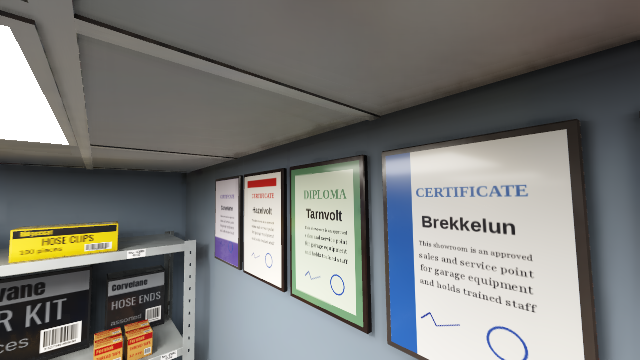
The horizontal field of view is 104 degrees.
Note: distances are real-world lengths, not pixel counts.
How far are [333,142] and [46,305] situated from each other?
4.222ft

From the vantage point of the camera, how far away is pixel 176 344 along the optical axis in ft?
3.468

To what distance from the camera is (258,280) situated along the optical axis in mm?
806

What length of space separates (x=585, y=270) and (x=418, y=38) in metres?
0.292

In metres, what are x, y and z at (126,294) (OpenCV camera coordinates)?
(-0.876, 0.518, 1.144)

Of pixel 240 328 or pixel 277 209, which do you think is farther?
pixel 240 328

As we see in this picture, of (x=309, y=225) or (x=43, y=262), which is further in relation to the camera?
(x=43, y=262)

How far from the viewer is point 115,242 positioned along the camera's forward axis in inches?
36.77

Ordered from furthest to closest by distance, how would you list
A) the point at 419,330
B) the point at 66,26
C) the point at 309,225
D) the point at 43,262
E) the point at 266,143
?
the point at 43,262 → the point at 266,143 → the point at 309,225 → the point at 419,330 → the point at 66,26

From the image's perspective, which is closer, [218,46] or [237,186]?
[218,46]

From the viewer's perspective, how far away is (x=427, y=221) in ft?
1.267

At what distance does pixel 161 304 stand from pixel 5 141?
0.920m

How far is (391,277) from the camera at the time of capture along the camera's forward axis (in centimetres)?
43.0

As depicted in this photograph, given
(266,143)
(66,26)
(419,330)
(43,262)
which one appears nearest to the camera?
(66,26)

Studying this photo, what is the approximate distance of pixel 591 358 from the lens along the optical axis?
256mm

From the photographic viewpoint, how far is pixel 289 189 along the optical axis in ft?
2.270

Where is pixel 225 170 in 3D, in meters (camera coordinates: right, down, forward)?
(-0.391, -0.039, 1.044)

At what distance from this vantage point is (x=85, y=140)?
0.620 meters

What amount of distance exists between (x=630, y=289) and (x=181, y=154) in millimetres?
988

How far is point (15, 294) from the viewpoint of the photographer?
0.923m

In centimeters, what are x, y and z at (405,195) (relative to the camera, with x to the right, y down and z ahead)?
(14.1, 2.5, 41.5)

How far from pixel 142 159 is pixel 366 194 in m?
0.910

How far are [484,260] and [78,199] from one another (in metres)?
1.601
